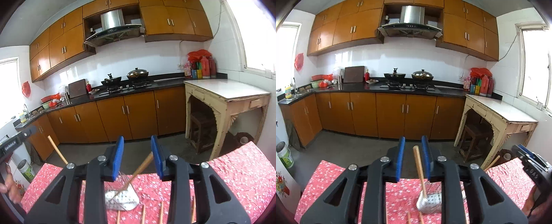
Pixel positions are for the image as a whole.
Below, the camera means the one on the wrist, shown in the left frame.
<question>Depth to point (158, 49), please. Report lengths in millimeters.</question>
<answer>1517 millimeters</answer>
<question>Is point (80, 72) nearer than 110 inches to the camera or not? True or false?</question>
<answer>True</answer>
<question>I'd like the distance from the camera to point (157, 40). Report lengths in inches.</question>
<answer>56 inches</answer>
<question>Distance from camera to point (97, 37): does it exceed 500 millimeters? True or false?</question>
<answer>True</answer>
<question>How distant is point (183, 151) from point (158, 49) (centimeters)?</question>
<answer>157 centimeters</answer>
